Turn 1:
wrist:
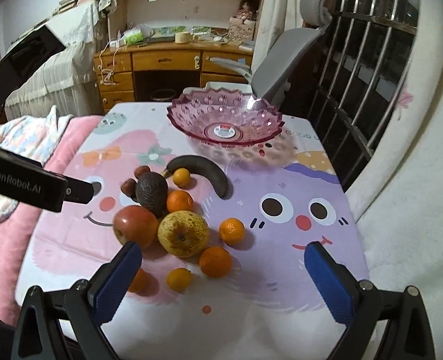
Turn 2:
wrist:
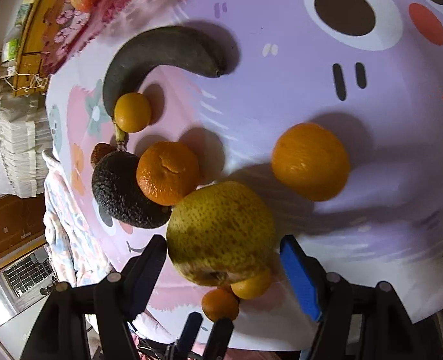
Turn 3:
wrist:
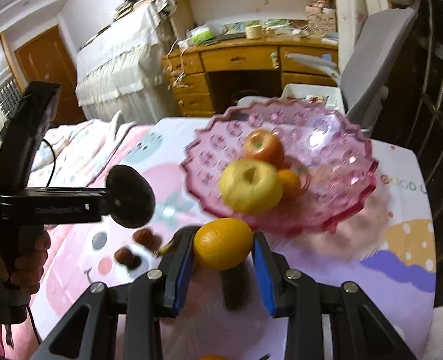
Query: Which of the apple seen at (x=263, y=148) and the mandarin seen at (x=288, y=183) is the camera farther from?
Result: the apple
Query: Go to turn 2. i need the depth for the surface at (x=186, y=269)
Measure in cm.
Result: 10.4 cm
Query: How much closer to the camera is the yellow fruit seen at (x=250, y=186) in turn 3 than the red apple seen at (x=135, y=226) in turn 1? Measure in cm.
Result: 3.9 cm
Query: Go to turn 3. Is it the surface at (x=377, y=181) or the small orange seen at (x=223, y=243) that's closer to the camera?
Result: the small orange seen at (x=223, y=243)
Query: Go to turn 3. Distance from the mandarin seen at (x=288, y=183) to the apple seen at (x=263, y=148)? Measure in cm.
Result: 6.8 cm
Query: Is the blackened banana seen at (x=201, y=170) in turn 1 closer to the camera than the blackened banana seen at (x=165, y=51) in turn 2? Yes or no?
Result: no
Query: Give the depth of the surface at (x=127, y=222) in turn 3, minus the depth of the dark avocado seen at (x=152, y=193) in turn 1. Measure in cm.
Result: -12.7 cm
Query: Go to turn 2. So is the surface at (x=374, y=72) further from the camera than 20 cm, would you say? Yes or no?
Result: no
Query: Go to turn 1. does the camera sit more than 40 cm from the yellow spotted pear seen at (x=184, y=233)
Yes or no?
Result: no
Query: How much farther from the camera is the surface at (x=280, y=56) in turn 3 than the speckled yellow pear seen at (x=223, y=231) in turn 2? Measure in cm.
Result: 77.3 cm
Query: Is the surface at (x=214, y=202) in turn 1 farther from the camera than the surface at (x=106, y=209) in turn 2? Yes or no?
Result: yes
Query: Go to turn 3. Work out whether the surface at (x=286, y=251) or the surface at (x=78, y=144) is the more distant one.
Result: the surface at (x=78, y=144)
